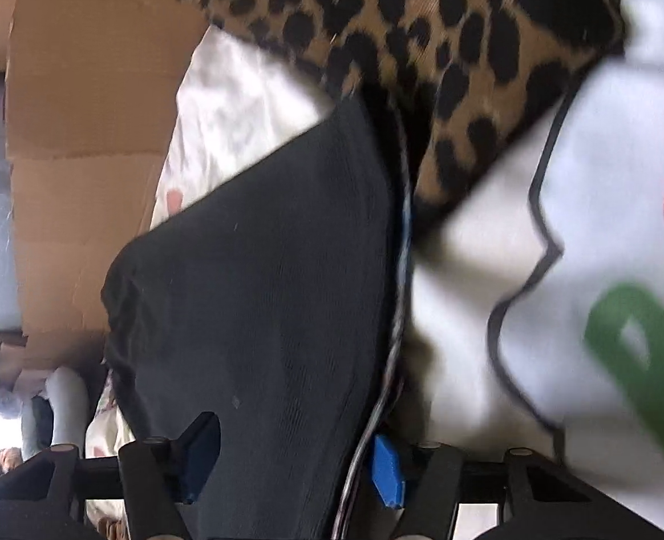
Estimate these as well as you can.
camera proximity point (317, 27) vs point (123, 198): point (317, 27)
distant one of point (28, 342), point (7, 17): point (28, 342)
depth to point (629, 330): 8 centimeters
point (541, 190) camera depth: 11 centimeters
